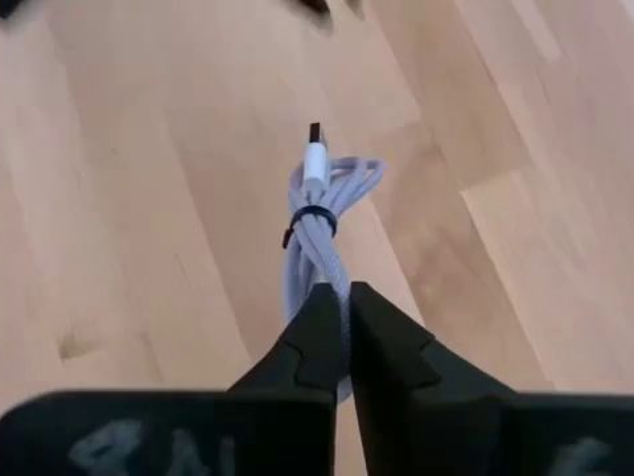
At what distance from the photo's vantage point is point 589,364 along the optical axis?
9.08 inches

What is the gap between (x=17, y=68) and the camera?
0.818 feet

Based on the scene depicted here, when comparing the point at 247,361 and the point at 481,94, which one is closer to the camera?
the point at 247,361

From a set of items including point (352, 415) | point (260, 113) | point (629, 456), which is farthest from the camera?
point (260, 113)

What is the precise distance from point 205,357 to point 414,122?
6.94 inches

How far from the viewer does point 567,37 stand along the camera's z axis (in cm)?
26.6

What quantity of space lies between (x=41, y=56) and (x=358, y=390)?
279 mm

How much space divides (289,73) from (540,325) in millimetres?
200

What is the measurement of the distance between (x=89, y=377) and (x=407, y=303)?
0.173m

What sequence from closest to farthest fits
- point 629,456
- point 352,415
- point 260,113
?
point 629,456, point 352,415, point 260,113

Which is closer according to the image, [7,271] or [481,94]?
[7,271]

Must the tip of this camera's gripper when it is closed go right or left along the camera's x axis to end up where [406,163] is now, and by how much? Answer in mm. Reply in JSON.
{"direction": "right", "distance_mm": 45}

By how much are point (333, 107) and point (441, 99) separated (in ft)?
0.210

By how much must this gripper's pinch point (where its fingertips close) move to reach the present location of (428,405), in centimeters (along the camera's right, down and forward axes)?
(0.9, 0.3, -5.3)

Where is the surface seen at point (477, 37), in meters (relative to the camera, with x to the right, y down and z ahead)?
(0.097, -0.122, 0.264)

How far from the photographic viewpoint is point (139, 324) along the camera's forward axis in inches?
8.85

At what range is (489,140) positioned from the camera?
252mm

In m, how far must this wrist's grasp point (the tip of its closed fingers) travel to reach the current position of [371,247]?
0.131

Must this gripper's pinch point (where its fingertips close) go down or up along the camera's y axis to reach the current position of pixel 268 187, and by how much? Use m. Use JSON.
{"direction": "up", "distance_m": 0.047}

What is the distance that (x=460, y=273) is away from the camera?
237mm

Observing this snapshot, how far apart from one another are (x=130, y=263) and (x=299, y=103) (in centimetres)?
13.3

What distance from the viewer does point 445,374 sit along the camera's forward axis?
6.6cm

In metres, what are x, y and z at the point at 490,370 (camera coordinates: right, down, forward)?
(0.091, 0.070, 0.228)

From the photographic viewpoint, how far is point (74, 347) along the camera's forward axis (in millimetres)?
221

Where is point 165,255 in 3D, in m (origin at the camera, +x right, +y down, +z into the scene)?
(-0.083, 0.010, 0.232)

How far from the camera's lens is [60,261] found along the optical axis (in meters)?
0.229
